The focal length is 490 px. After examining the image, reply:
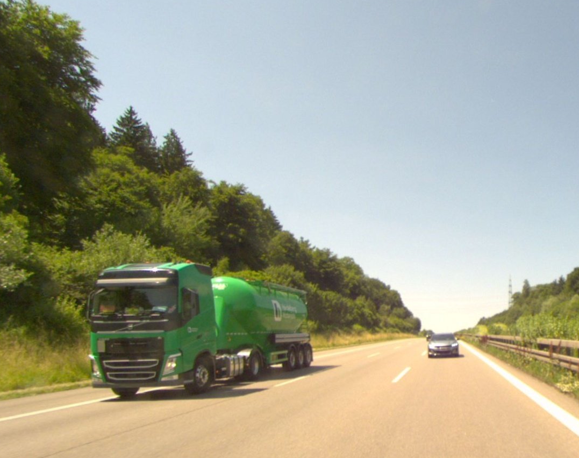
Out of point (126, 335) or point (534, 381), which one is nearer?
point (534, 381)

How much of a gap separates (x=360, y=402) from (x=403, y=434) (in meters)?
4.17

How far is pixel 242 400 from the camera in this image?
1318 cm

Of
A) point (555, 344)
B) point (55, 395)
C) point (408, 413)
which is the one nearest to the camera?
point (408, 413)

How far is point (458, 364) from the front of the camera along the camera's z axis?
20941mm

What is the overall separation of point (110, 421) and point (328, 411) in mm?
4584

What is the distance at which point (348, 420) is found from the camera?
9.12 meters

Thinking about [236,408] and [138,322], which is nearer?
[236,408]

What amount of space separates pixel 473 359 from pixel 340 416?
1659 centimetres

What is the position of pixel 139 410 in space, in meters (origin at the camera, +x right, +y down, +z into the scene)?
(-3.49, 4.46, 12.95)

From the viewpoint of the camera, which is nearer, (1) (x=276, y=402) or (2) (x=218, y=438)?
(2) (x=218, y=438)

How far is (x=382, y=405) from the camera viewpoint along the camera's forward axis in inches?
415

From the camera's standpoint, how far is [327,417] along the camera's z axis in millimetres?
9512

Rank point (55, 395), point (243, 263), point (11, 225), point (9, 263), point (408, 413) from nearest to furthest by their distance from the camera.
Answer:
point (408, 413), point (55, 395), point (11, 225), point (9, 263), point (243, 263)

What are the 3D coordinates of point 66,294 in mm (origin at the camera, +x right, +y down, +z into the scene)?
(-10786, 3765, 29782)

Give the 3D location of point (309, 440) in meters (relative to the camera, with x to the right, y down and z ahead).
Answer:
(0.29, 3.29, 7.51)

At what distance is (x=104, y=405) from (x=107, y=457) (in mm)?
7168

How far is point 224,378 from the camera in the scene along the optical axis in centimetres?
1601

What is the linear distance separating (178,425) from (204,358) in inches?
211

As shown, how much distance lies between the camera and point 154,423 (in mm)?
10714

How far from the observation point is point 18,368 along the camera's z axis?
2126 cm

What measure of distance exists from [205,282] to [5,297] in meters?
17.0

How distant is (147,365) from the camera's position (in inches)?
548
